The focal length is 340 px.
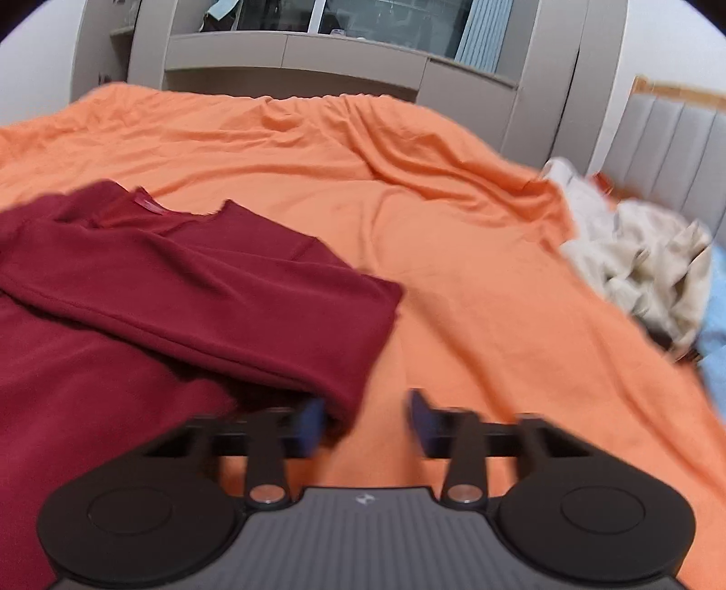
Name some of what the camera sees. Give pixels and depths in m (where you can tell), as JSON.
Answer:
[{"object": "light blue cloth", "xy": [714, 318]}, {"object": "sweatshirt", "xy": [181, 282], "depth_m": 0.183}, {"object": "grey padded headboard", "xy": [671, 149]}]

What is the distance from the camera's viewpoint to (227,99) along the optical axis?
0.749 m

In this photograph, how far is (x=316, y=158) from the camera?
0.575m

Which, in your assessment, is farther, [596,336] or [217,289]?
[596,336]

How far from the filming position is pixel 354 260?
0.292 meters

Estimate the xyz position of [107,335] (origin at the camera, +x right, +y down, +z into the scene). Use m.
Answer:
(-0.141, 0.010, 0.142)

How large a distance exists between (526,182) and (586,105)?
1357 mm

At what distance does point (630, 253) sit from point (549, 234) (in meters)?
0.134

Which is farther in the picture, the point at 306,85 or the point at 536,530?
the point at 306,85

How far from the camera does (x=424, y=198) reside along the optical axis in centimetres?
55.8

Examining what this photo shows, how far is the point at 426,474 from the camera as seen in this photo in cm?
14.4

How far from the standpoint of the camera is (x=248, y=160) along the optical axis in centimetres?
48.6

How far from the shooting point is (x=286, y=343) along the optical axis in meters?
0.160

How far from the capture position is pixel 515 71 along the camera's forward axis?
1241 mm

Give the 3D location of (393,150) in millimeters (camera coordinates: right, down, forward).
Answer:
(50, -324, 601)

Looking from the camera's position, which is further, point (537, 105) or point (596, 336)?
point (537, 105)

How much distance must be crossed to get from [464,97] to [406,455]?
1635 mm

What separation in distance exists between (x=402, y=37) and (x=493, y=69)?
750 mm
